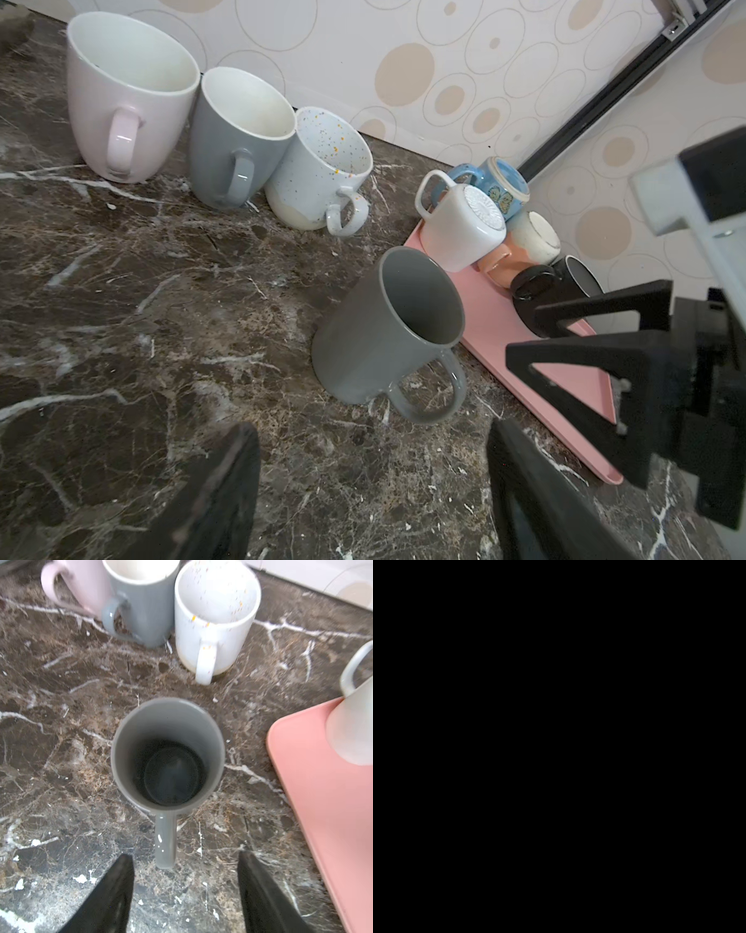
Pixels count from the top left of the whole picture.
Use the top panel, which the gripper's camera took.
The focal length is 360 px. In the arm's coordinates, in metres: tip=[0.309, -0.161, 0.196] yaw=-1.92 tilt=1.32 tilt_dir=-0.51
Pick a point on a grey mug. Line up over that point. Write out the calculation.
Grey mug: pixel (389, 327)
Where the gripper would land: (188, 552)
Offset right in the picture ≈ 0.070 m
Offset up in the picture ≈ 0.104 m
Picture right, in the arm's axes = (cos(yaw), sin(yaw)) = (cos(-1.92), sin(-1.92)) = (-0.342, -0.940)
Picture up, in the arm's axes = (-sin(yaw), cos(yaw)) = (0.940, -0.342)
Move = offset right × picture right + offset up × picture up = 0.070 × (-0.342, -0.940) + 0.104 × (0.940, -0.342) = (0.074, -0.101) m
Goal = tip + move = (0.309, -0.161) + (0.074, -0.101) = (0.383, -0.262) m
Distance to move = √(0.074² + (-0.101)²) = 0.125 m
Lined up to begin with (within 0.02 m)? 0.125 ≥ 0.02, so no
